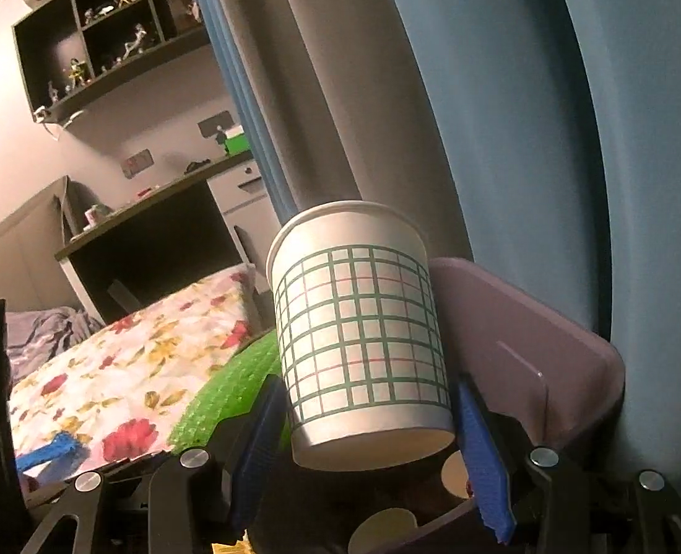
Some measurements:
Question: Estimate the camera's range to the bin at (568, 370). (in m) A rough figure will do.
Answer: 0.23 m

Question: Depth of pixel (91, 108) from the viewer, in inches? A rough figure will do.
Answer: 61 in

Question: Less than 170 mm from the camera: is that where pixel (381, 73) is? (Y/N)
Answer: N

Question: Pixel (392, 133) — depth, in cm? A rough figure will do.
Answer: 32 cm

